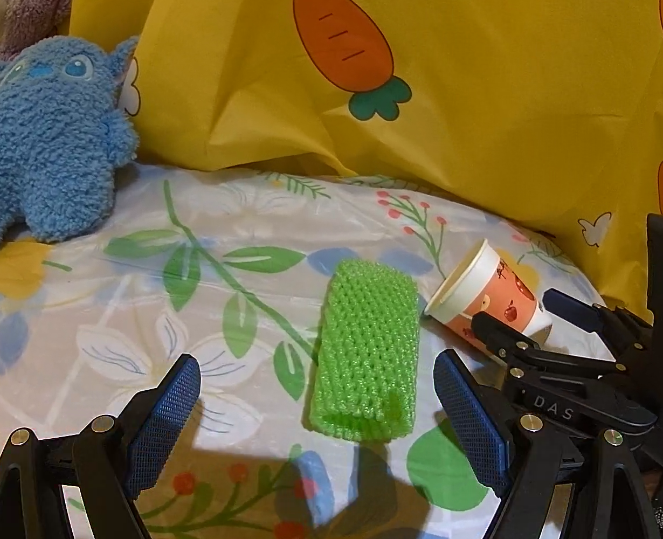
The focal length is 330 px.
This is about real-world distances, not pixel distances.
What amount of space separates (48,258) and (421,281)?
0.293m

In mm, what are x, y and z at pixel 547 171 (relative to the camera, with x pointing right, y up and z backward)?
(224, 101, -275)

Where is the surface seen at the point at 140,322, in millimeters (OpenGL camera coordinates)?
(-112, -31, -168)

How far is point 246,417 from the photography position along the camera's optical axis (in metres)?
0.150

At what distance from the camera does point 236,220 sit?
0.818 ft

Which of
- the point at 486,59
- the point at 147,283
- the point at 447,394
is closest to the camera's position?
the point at 447,394

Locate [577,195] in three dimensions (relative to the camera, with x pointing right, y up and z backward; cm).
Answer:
(26.4, 7.9, -27.3)

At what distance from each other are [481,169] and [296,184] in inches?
7.72

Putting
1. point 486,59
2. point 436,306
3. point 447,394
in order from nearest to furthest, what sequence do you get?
point 447,394
point 436,306
point 486,59

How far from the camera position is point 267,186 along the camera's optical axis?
0.286 meters

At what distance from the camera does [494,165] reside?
0.993 ft

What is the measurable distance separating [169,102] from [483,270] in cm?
25.9

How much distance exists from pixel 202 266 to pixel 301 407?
0.114 m

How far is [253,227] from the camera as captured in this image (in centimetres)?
24.9

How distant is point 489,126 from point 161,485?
0.374 m

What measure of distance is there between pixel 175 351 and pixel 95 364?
49mm

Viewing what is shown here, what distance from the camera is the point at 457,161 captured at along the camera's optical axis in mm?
320

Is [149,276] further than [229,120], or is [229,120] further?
[229,120]

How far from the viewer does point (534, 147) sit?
0.871ft

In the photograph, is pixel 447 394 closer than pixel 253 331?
Yes

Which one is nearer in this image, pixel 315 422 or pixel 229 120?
pixel 315 422

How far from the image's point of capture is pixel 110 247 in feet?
0.640

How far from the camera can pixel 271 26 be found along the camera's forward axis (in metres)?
0.222
